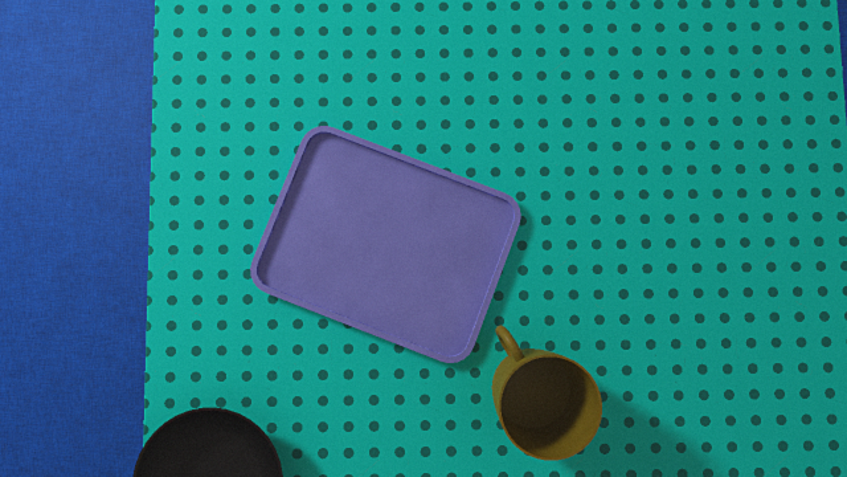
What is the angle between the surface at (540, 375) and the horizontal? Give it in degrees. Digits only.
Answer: 0
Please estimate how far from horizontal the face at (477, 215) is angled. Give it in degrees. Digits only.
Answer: 0
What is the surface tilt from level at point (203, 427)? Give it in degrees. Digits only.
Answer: 34
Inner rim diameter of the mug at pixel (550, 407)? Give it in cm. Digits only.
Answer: 9.1
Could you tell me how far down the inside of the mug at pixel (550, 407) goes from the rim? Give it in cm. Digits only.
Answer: 8.1
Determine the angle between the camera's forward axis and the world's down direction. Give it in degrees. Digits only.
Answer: 5
